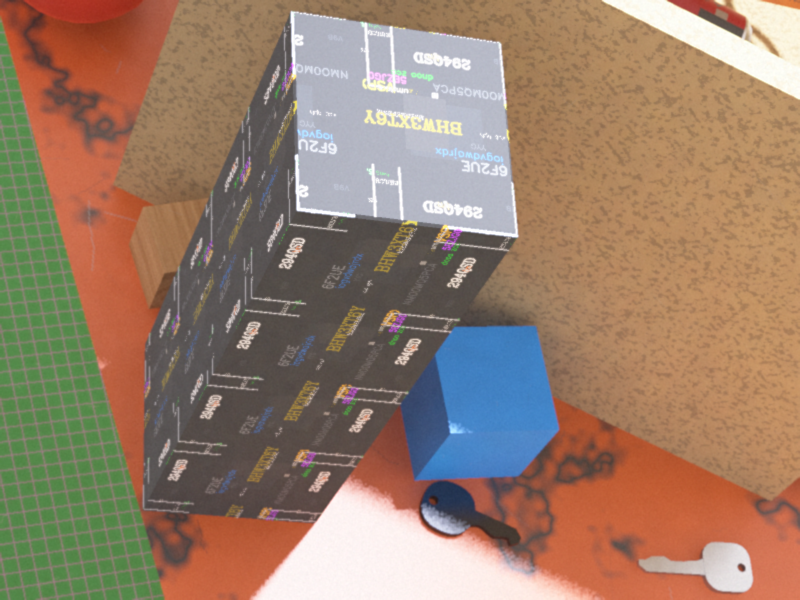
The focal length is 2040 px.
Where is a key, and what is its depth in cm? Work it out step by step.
Position in the image: (460, 513)
Endpoints: (422, 496), (517, 543)
Size in pixels = √((517 − 422)² + (543 − 496)²) = 106 px
Real size ≈ 4.2 cm
Depth = focal length × real size / size in pixels = 2040 × 4.2 / 106 = 80.8 cm
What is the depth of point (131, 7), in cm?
83.4
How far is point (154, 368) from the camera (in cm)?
76.5
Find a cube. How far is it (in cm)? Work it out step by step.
Position in the image: (480, 405)
Endpoints: (475, 327), (482, 477)
Size in pixels = √((482 − 475)² + (477 − 327)²) = 150 px
Real size ≈ 6.2 cm
Depth = focal length × real size / size in pixels = 2040 × 6.2 / 150 = 84.3 cm
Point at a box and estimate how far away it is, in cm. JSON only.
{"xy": [325, 266], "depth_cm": 60.4}
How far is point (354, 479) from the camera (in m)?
0.791
